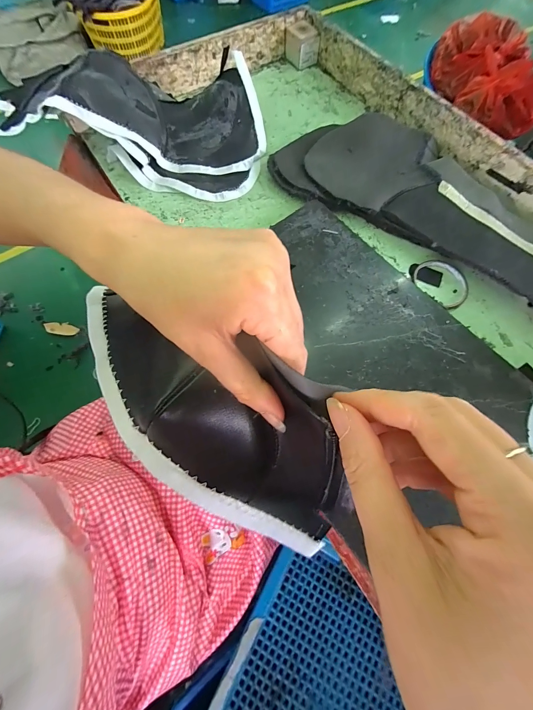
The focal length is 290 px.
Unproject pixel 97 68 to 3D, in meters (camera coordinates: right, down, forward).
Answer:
(-0.256, -0.441, 0.412)

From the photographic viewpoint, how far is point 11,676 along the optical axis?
0.176m

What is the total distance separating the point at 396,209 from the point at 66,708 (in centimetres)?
57.0

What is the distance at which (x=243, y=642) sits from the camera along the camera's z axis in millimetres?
424

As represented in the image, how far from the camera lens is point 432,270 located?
0.432m

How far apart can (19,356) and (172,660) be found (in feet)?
3.882

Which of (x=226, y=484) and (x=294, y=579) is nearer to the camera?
(x=226, y=484)

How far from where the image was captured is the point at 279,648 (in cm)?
52.7

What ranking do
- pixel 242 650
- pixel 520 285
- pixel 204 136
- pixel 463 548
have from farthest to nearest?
1. pixel 204 136
2. pixel 242 650
3. pixel 520 285
4. pixel 463 548

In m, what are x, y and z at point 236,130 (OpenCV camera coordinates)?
(-0.052, -0.402, 0.481)

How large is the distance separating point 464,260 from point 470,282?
4.8 centimetres

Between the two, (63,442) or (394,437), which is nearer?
(394,437)

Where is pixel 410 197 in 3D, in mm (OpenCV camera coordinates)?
(228, -253, 428)

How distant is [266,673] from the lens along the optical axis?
20.32 inches

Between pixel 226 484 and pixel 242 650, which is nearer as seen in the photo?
pixel 226 484

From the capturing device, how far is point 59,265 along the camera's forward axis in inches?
49.21

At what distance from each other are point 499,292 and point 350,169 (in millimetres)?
308

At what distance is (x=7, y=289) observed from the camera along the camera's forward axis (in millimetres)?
1216

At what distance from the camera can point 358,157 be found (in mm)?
457

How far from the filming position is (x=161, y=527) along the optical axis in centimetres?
36.9

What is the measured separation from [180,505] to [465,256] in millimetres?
505

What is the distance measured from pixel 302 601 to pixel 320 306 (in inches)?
20.17

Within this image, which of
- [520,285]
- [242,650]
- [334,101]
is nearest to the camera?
[520,285]
